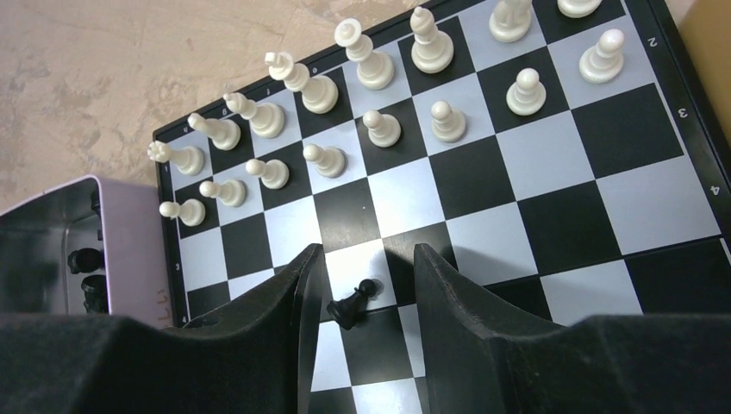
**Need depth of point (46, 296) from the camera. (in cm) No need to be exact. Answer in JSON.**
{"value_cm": 27}

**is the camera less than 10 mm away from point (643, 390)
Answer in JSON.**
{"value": false}

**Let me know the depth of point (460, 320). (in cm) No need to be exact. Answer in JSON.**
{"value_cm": 8}

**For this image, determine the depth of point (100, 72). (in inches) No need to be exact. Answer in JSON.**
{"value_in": 12}

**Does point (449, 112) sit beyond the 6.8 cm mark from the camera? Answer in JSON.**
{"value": true}

